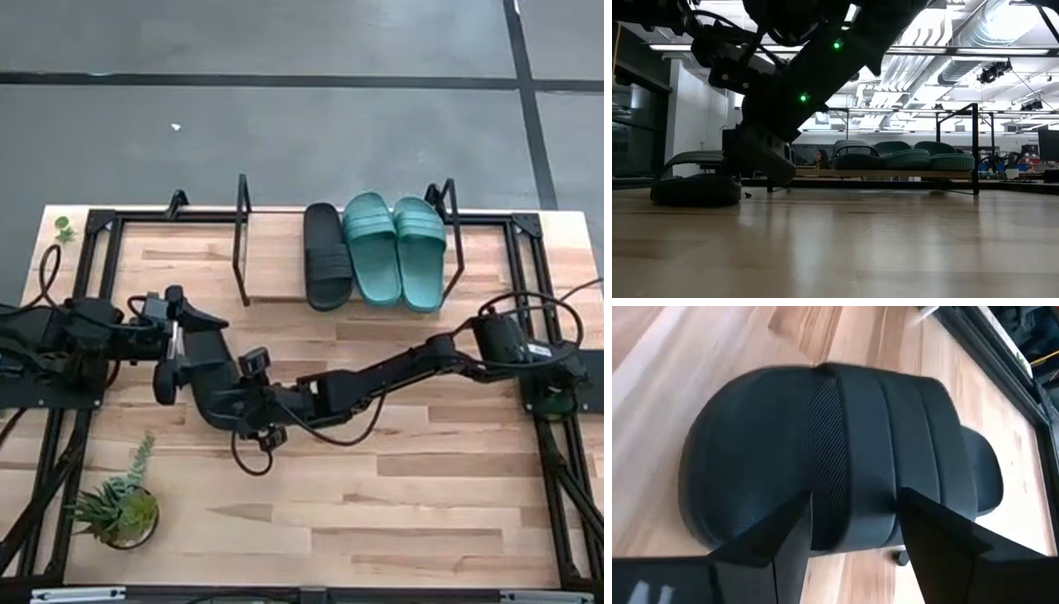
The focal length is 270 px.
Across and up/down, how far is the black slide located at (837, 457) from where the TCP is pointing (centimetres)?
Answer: Left by 0.9 cm, up by 1.8 cm
